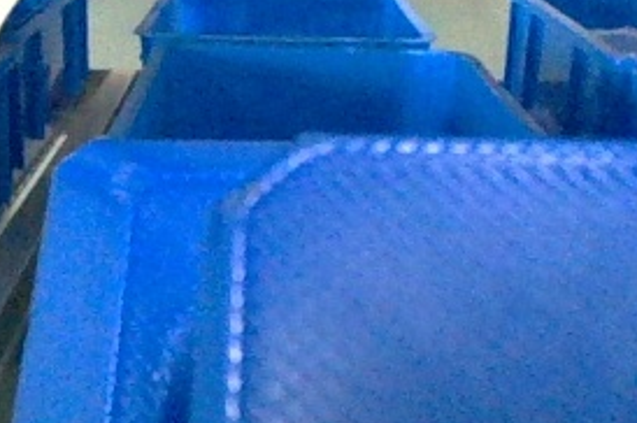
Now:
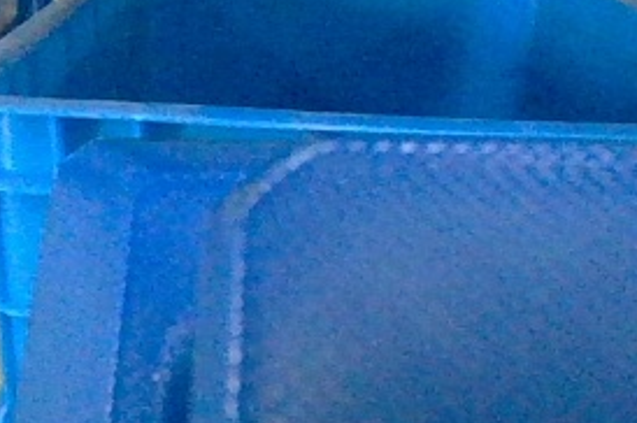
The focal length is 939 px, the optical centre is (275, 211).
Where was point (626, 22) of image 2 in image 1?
[498, 112]
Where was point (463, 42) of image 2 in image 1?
[402, 112]
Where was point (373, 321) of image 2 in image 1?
moved
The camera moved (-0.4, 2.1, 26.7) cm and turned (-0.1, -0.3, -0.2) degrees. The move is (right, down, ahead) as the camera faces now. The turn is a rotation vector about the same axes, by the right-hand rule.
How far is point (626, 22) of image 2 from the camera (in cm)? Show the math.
Same point in image 1: (498, 112)
Lens distortion: small
Corrected for the turn = (498, 112) rotated by (0.1, 0.3, 0.2) degrees = (504, 111)
Disparity in x = 504 − 626 = -122 px
Pixels from centre = 504 − 275 = 229 px
Depth = (focal length × move right − pixels from centre × move ahead) / disparity = (939 × (-0.4) − 229 × 26.7) / (-122) = (-375.6 − 6114.3) / (-122) = -6489.9 / (-122) = 53.2 cm
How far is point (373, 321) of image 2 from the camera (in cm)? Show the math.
Same point in image 1: it moved, so can't triangulate
Depth by eye ≈ 7.7 cm
